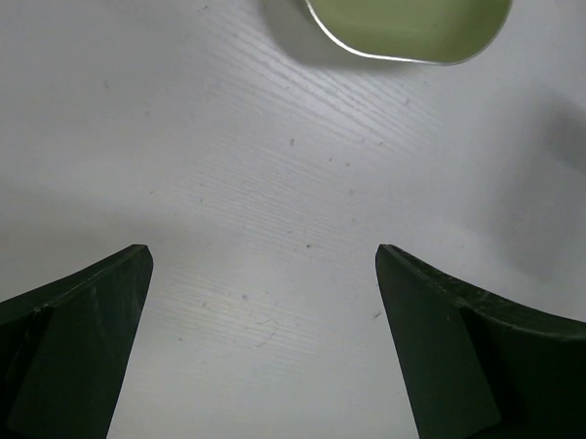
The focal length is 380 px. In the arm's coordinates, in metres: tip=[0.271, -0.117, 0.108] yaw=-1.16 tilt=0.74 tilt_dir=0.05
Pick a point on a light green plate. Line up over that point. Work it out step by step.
Light green plate: at (440, 18)
Where the gripper would land: (221, 208)
Error right in the picture ≈ 0.150 m
Error up in the picture ≈ 0.120 m
Picture right, in the arm's axes = (cos(yaw), sin(yaw)) = (cos(-1.16), sin(-1.16)) = (0.399, -0.917)
Picture up, in the arm's axes = (-sin(yaw), cos(yaw)) = (0.917, 0.399)
Move = error right × picture right + error up × picture up = 0.150 × (0.399, -0.917) + 0.120 × (0.917, 0.399) = (0.170, -0.090) m
Target = tip + move = (0.271, -0.117) + (0.170, -0.090) = (0.441, -0.207) m
Distance to move = √(0.170² + (-0.090)²) = 0.192 m
Lined up to begin with (within 0.02 m)? 0.192 ≥ 0.02, so no
